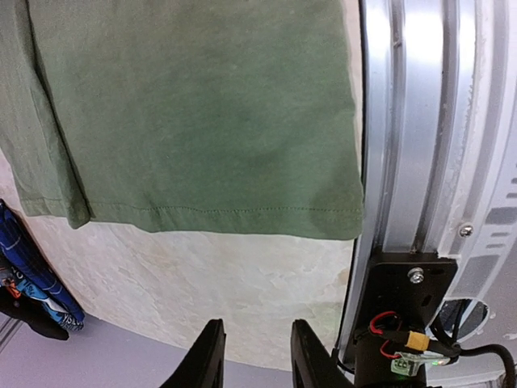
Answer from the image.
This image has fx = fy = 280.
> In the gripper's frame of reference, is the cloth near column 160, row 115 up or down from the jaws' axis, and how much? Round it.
Go 6 cm up.
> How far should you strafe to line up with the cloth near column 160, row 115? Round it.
Close to 6 cm to the left.
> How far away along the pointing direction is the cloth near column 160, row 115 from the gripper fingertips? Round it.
10 cm.
